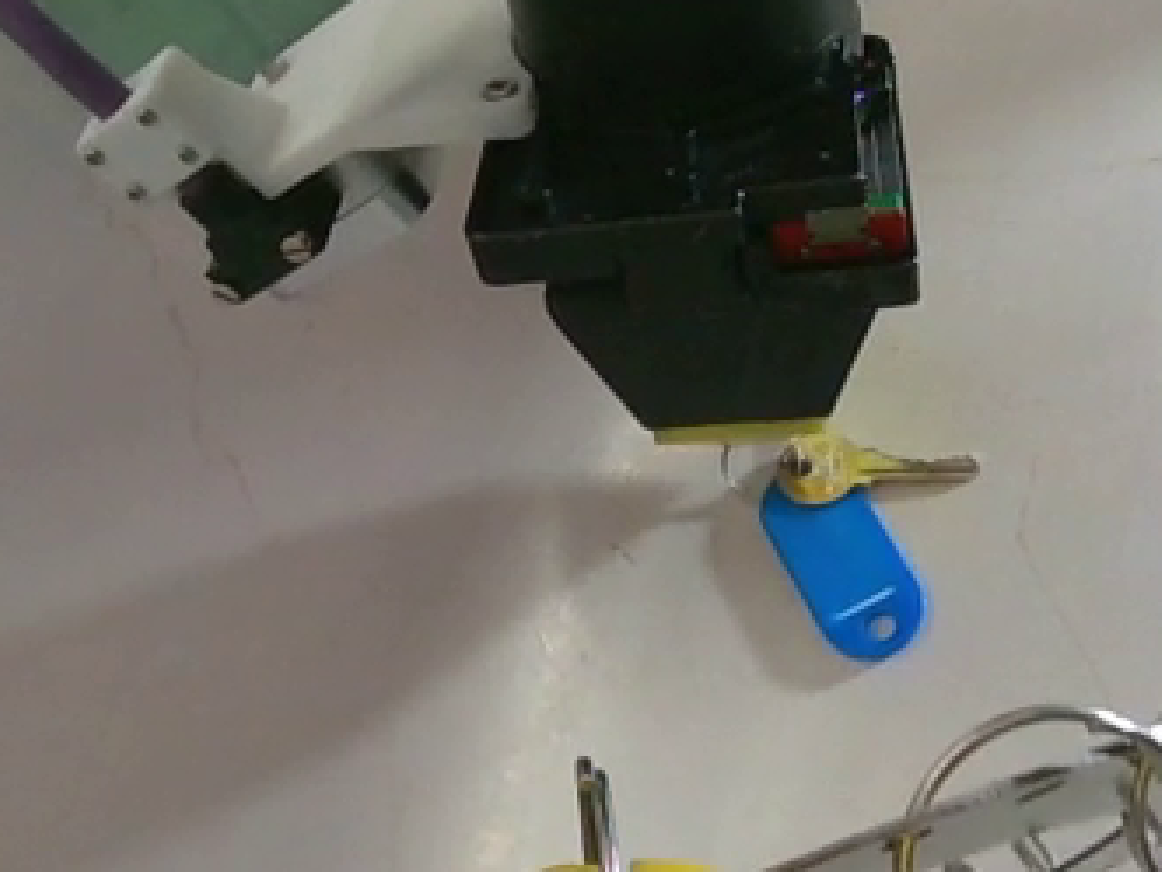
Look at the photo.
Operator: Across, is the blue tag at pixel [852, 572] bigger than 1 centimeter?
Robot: yes
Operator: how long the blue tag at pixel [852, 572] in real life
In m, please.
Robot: 0.034 meters
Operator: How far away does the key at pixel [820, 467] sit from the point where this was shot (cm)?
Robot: 28.8 centimeters
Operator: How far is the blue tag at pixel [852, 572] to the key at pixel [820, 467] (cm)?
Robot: 2.4 centimeters
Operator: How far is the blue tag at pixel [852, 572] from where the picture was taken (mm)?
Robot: 278 millimeters
